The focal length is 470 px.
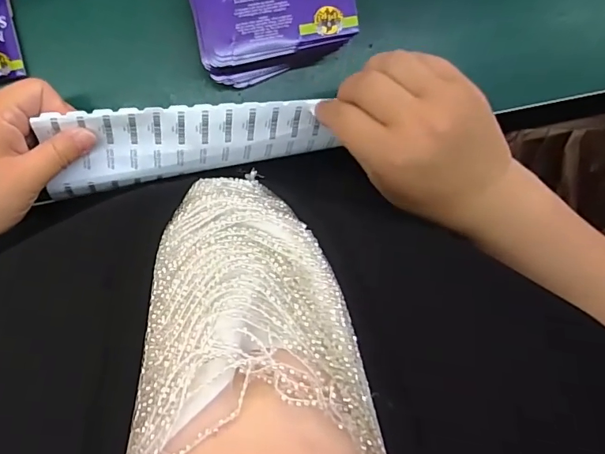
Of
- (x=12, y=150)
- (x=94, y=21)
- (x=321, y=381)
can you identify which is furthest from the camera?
(x=94, y=21)

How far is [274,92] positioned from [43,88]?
17.0 centimetres

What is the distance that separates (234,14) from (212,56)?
0.031 m

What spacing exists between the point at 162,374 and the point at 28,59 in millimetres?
261

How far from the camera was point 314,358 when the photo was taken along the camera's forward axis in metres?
0.214

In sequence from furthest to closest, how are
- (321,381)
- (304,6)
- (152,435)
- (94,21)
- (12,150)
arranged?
(94,21)
(304,6)
(12,150)
(321,381)
(152,435)

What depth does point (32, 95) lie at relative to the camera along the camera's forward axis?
0.256m

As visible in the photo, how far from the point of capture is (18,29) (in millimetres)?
302

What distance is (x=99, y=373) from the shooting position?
18.4 cm

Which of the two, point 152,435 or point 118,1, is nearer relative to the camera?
point 152,435

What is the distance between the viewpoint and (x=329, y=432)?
0.665 feet

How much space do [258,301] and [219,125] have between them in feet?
0.443

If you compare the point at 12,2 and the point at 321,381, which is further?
the point at 12,2

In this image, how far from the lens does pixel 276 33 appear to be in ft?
0.949

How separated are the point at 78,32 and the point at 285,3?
0.162m

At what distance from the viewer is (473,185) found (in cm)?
28.1

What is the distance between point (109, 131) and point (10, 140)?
59 millimetres

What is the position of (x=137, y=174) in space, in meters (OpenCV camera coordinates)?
(-0.117, -0.037, 0.310)

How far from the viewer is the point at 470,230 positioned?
293mm

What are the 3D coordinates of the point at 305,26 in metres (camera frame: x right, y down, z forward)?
(0.001, -0.130, 0.291)

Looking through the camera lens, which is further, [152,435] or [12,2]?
[12,2]

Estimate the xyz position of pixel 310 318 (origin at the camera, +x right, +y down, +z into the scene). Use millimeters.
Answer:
(2, 39, 217)

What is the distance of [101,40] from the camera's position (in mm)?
325
